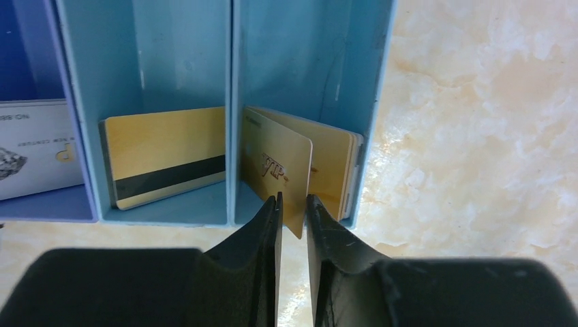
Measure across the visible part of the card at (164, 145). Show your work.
Physical size: about 5.3 cm
Edge pixels: (161, 112), (170, 195)
Size in the image = sqrt((170 - 161)^2 + (195 - 112)^2) = 83 px
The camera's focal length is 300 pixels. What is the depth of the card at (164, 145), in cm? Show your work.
Distance from the camera = focal length * physical size / size in the image = 300 * 5.3 / 83 = 19.2 cm
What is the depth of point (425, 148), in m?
0.24
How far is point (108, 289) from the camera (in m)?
0.03
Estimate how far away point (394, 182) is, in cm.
24.7
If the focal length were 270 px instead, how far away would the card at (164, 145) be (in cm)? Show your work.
Distance from the camera = focal length * physical size / size in the image = 270 * 5.3 / 83 = 17.2 cm
